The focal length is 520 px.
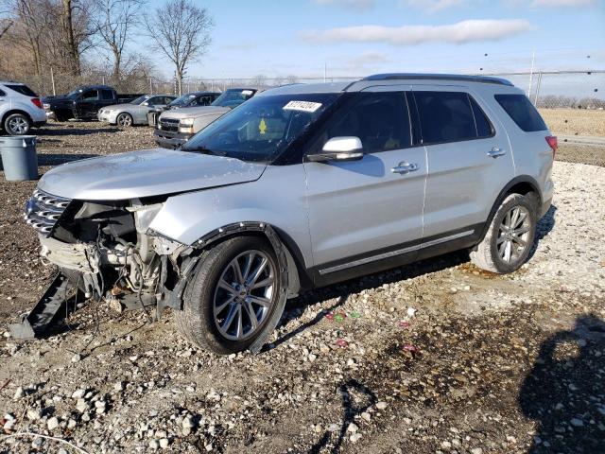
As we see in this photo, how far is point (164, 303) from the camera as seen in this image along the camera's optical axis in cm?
335

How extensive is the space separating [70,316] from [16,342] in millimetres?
462

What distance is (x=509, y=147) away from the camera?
5102 mm

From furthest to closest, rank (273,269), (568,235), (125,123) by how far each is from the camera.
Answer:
1. (125,123)
2. (568,235)
3. (273,269)

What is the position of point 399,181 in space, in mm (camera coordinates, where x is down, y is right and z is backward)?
(-371, 783, -4168)

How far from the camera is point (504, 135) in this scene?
5.10 metres

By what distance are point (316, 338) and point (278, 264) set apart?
2.29 ft

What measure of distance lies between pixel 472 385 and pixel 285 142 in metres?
2.12

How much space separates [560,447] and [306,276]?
1912 millimetres

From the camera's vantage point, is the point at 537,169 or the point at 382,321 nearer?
the point at 382,321

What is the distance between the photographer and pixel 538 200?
552cm

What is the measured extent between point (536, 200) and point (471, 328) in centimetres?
205

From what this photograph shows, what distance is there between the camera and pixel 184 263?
3311 mm

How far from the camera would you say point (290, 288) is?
3859 millimetres

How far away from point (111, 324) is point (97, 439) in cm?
138

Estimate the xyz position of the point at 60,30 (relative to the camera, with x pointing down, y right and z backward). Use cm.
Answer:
(-1474, -1823, -3875)

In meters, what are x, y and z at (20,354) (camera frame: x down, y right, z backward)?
(0.88, -1.95, -3.56)

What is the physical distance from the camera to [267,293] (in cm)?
370

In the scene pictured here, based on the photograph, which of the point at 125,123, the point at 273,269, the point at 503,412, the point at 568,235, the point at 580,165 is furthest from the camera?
the point at 125,123

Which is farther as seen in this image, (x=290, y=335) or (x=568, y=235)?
(x=568, y=235)

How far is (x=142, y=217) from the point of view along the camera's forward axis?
3268 millimetres

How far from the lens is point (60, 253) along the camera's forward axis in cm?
346

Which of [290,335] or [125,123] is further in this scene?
[125,123]
